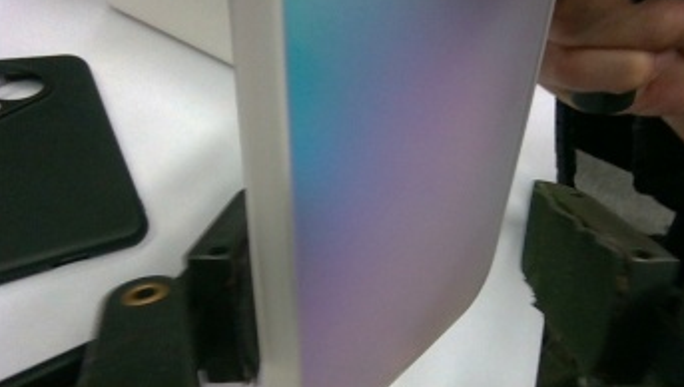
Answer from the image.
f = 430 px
Let me know the depth of point (505, 292).
About 26 cm.
Let me know the depth of point (278, 350).
About 8 cm.
Let me know the depth of point (228, 322).
About 8 cm.
Let me know the depth of point (200, 148).
About 29 cm.
